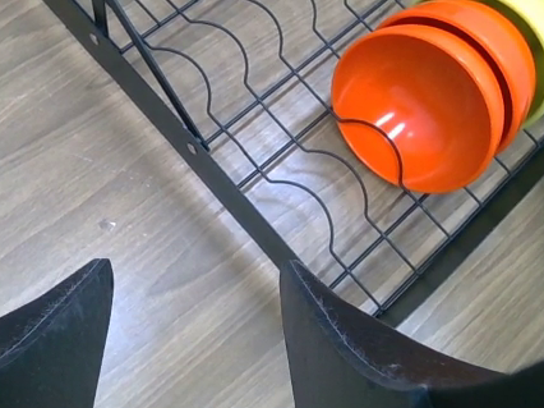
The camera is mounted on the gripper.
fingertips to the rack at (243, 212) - 17.0 cm
